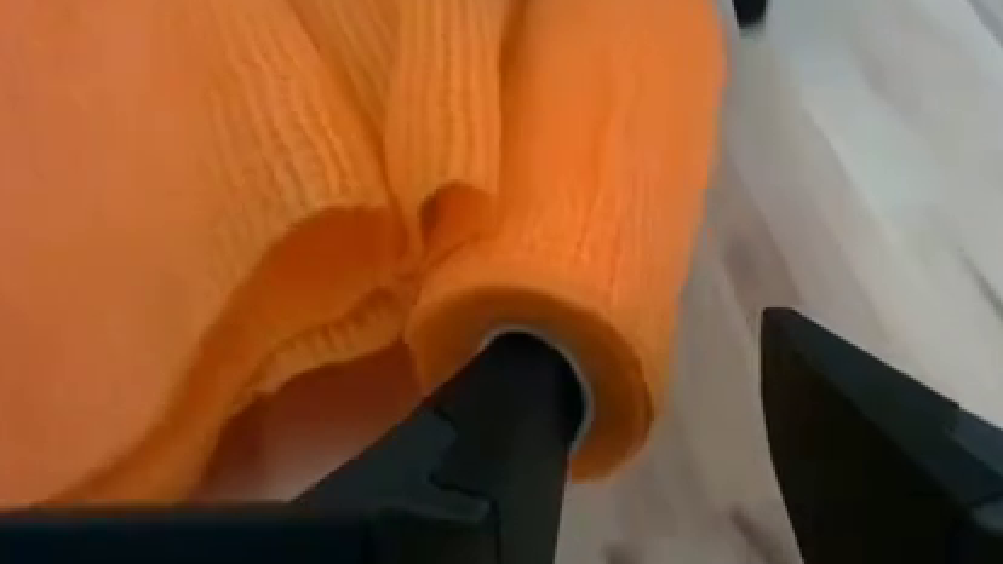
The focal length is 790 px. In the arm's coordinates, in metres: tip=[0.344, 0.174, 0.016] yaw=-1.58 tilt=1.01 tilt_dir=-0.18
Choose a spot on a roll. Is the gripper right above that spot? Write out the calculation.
Roll: at (592, 127)
Where the gripper would land: (612, 410)
Error right in the picture ~ -0.015 m
Error up in the picture ~ 0.023 m
Picture right, in the arm's axes = (cos(yaw), sin(yaw)) = (cos(-1.58), sin(-1.58)) = (-0.009, -1.000)
Picture up, in the arm's axes = (-sin(yaw), cos(yaw)) = (1.000, -0.009)
Move = error right * picture right + error up * picture up = -0.015 * (-0.009, -1.000) + 0.023 * (1.000, -0.009) = (0.023, 0.015) m
New position = tip + move = (0.344, 0.174) + (0.023, 0.015) = (0.367, 0.189) m
Distance to move = sqrt(0.023**2 + 0.015**2) = 0.027 m
Lined up (within 0.02 m)? 0.027 >= 0.02, so no
